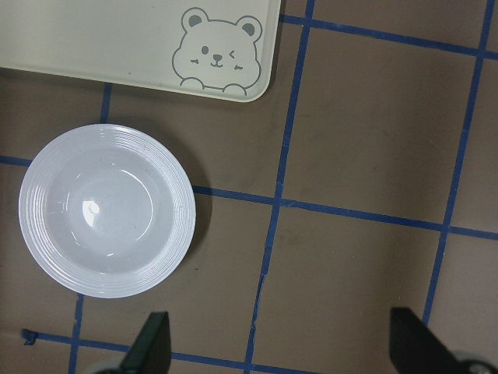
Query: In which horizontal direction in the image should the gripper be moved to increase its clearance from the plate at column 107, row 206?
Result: right
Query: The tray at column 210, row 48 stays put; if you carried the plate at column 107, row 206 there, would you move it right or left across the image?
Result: right
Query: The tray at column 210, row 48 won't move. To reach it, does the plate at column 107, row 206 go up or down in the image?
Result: up
